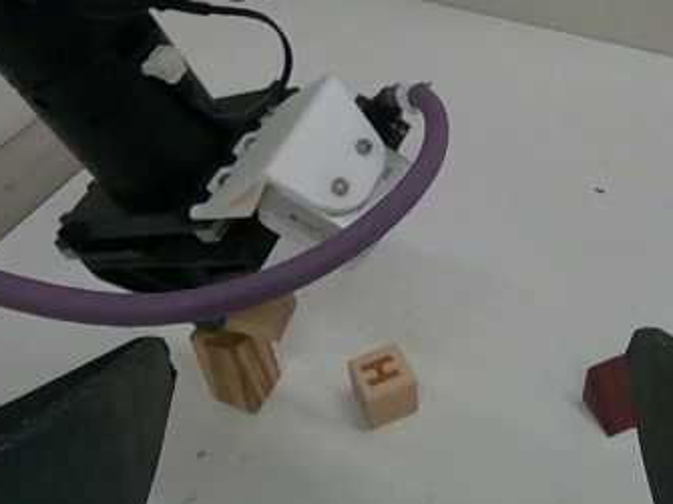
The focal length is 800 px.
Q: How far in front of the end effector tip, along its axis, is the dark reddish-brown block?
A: Close to 13.1 cm.
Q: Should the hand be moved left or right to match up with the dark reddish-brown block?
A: Right for the dark reddish-brown block.
